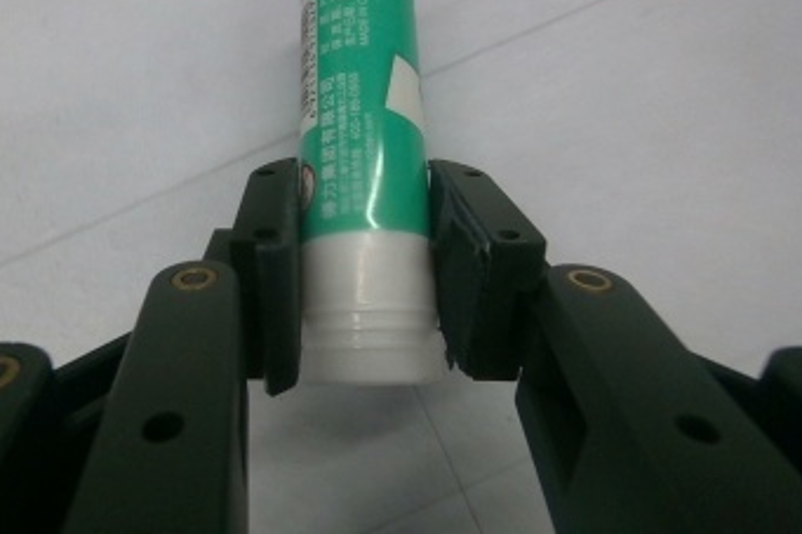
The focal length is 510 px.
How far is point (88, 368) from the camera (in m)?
0.069
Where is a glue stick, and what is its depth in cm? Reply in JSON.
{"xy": [372, 342], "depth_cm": 7.9}
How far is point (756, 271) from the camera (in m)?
0.116
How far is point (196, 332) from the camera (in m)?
0.062
